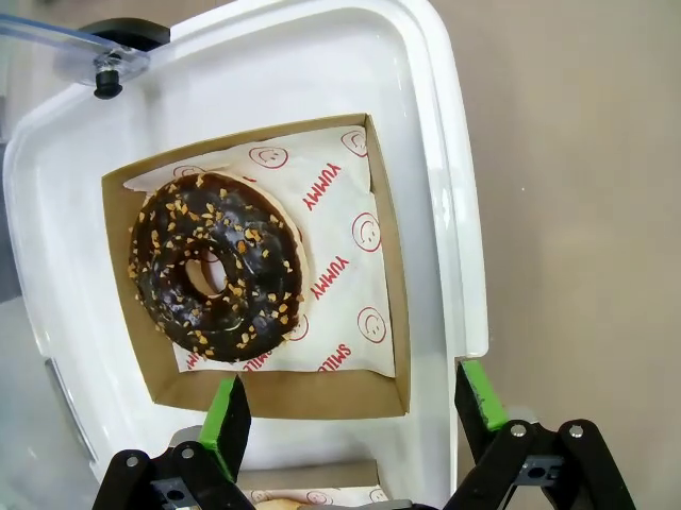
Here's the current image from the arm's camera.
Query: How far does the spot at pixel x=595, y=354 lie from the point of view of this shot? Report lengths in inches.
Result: around 6.8 in
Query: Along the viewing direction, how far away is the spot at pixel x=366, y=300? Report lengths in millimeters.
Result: around 183 mm
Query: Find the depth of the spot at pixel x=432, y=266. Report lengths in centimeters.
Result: around 16.7 cm
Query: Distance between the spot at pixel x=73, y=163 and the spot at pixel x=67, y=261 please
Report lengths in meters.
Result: around 0.070 m
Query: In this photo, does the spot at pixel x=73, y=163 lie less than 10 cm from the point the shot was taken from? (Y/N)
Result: N
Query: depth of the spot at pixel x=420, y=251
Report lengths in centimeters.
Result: around 16.9 cm
